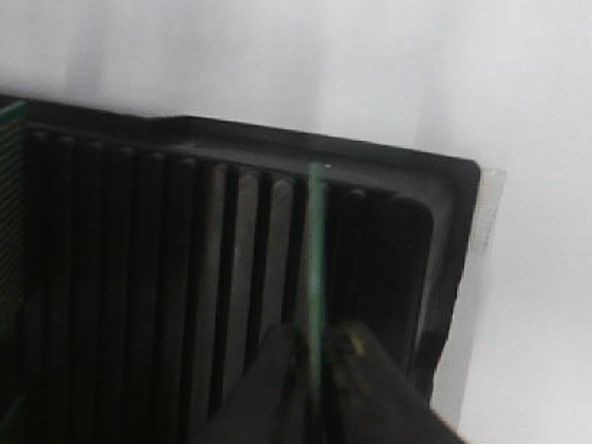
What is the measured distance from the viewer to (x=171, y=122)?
0.216m

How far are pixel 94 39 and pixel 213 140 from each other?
5.6 cm

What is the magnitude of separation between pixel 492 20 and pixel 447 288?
0.075m

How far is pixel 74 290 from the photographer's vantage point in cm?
20.6

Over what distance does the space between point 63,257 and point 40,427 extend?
0.056m

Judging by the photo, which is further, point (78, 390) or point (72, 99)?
point (72, 99)

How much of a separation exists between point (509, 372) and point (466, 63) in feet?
0.290

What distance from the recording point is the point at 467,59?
0.194m

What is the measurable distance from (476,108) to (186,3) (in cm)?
9.5

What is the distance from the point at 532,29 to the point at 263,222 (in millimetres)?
89

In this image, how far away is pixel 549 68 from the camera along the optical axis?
7.38 inches

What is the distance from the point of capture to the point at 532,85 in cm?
18.9

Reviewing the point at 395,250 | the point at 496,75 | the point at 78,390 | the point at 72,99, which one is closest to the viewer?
the point at 395,250

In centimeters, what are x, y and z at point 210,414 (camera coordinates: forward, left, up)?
(20.0, 2.4, -5.4)

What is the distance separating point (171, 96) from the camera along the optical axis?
22.5cm

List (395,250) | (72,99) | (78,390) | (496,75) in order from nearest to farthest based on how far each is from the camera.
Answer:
(395,250) < (496,75) < (78,390) < (72,99)

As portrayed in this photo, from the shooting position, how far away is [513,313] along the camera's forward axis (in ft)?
0.653

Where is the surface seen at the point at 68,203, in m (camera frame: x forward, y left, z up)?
(0.201, 0.064, 0.005)

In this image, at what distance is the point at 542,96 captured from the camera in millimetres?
189

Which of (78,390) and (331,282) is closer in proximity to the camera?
(331,282)

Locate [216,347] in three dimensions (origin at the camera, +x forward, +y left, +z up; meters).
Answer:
(0.196, 0.022, -0.035)

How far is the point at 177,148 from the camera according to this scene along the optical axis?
196mm

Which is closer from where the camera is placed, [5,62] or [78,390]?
[78,390]
